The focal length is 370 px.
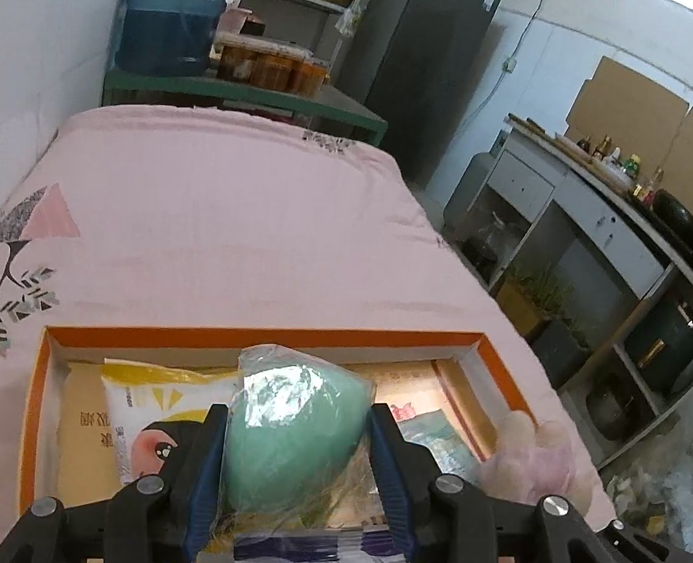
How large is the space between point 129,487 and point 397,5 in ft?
7.15

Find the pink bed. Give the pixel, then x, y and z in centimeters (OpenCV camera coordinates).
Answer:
(215,233), at (-10.8, -4.1, 29.5)

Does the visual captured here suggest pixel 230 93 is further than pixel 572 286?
No

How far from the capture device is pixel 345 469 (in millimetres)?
101

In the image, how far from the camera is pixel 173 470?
0.07m

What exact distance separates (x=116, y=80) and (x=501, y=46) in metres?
2.15

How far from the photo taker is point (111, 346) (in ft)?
0.51

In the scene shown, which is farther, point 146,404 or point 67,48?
point 67,48

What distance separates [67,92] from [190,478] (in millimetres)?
612

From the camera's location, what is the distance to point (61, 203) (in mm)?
248

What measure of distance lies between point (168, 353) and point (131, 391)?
4.7 centimetres

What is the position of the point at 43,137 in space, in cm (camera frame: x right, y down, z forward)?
(-38.1, -20.3, 33.3)

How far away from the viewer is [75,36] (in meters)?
0.35

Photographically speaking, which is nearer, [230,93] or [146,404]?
[146,404]

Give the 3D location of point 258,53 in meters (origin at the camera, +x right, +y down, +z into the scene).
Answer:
(-0.210, -0.613, 0.827)

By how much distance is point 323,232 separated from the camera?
36.5 cm

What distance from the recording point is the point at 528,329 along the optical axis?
4.067ft

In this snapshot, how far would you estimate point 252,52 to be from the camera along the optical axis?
2.696 feet
